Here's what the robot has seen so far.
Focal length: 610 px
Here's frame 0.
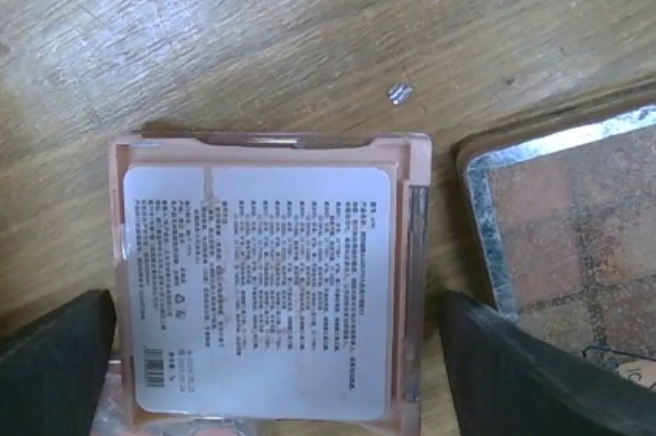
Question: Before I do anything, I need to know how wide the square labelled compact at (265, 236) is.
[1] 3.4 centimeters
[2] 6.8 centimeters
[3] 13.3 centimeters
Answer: [2] 6.8 centimeters

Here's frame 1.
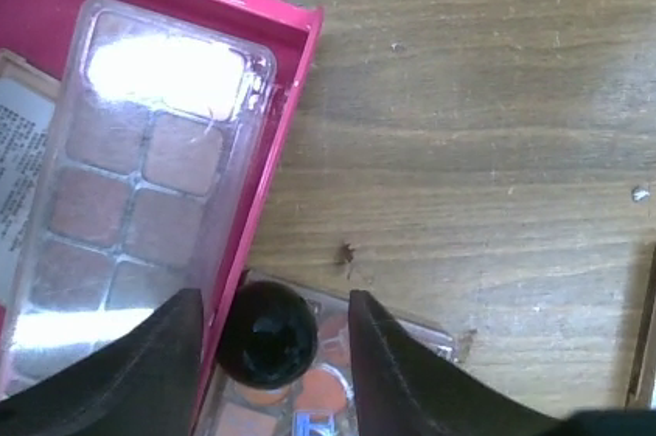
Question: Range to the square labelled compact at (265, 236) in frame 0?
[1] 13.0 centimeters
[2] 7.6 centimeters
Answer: [1] 13.0 centimeters

